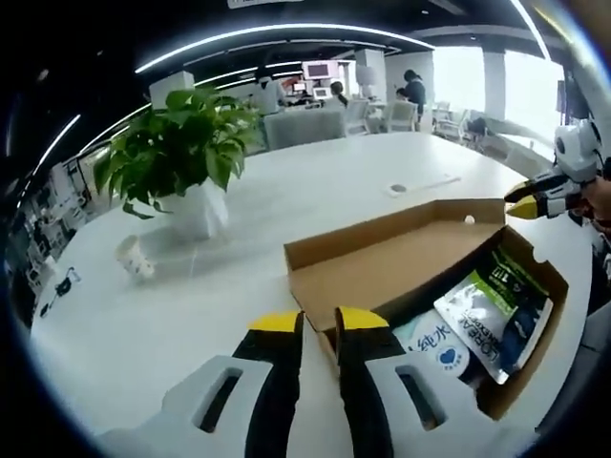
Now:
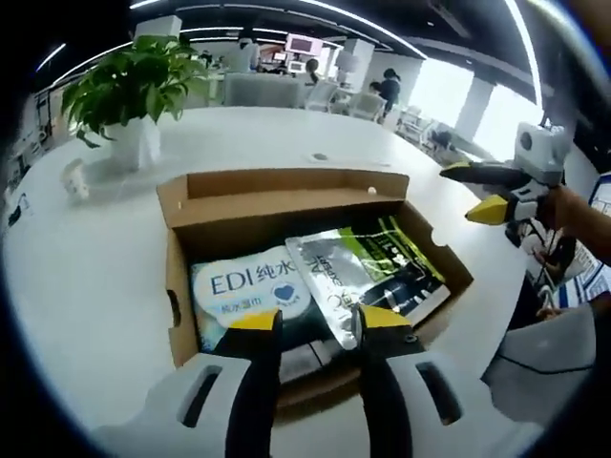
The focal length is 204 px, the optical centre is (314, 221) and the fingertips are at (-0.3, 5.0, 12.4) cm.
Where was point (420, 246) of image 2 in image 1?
[526, 268]
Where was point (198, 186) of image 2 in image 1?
[301, 256]
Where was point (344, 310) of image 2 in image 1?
[494, 352]
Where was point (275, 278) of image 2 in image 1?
[436, 345]
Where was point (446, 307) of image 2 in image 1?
[554, 320]
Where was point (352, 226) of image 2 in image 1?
[476, 269]
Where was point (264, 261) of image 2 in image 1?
[422, 333]
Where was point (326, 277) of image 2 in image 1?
[475, 329]
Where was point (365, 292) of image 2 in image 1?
[503, 330]
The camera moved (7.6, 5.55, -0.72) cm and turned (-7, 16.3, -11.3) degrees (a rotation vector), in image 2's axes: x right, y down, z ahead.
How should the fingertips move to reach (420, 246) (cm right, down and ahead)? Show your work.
Match in image 1: (526, 268)
Lens distortion: too large to triangulate
Estimated depth ~ 24.7 cm
Right of the camera ~ 14.4 cm
Down from the camera ~ 3.4 cm
Offset = (right, down, depth) - fingertips = (14.4, 3.4, 24.7) - (-0.3, 5.0, 12.4) = (14.7, -1.6, 12.3) cm
Between the fingers? no
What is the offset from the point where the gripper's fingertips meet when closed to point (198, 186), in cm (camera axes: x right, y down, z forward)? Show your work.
Match in image 1: (301, 256)
Lens distortion: too large to triangulate
Estimated depth ~ 27.5 cm
Right of the camera ~ -18.0 cm
Down from the camera ~ -5.4 cm
Offset = (right, down, depth) - fingertips = (-18.0, -5.4, 27.5) - (-0.3, 5.0, 12.4) = (-17.7, -10.4, 15.1) cm
Between the fingers? no
